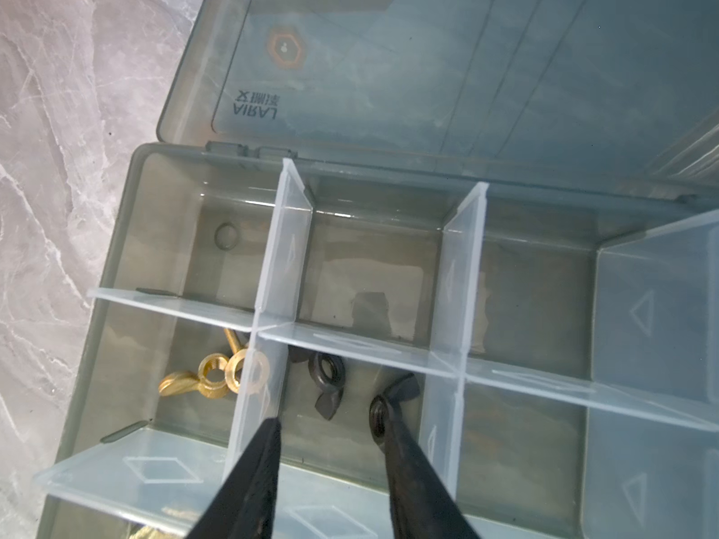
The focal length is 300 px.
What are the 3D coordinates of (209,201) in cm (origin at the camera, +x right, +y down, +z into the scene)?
(-9.0, -3.8, 17.2)

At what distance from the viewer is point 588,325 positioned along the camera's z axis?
0.156m

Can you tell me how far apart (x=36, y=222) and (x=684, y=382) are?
0.329 meters

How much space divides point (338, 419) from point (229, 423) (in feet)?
0.191

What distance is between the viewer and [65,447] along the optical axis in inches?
4.44

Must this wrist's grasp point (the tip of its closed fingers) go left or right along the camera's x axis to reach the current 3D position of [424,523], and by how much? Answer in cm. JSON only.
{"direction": "right", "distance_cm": 2.2}

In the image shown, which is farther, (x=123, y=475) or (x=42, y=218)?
(x=42, y=218)

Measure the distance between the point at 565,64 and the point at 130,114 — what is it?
0.263 meters

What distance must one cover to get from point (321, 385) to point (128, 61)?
0.769ft

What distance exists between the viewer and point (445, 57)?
0.178 metres

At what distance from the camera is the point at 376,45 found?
0.592 feet

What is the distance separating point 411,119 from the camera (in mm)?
174

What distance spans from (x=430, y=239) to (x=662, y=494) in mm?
119

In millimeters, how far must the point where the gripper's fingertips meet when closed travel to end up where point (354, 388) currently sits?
63

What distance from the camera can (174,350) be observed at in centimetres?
16.2

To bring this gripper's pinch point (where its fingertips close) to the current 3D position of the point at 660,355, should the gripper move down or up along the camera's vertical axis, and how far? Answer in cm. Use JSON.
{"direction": "up", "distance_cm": 1.9}

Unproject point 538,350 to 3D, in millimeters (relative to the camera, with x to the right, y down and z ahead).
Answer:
(85, 36, 156)

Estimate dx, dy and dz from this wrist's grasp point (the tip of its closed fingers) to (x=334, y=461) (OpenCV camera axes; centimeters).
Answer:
(-0.3, 4.2, 5.8)

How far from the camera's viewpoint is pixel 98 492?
4.01 inches

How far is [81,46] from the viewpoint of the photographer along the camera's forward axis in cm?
19.1

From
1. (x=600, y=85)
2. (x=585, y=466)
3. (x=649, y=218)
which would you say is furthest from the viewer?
(x=600, y=85)

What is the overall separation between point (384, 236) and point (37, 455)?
23.2cm

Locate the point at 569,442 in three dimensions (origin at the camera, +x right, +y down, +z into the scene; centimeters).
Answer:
(9.6, 7.5, 15.1)

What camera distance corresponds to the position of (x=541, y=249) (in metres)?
0.161

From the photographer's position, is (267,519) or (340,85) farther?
(340,85)

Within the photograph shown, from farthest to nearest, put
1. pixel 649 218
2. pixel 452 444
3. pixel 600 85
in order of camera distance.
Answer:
pixel 600 85 > pixel 649 218 > pixel 452 444
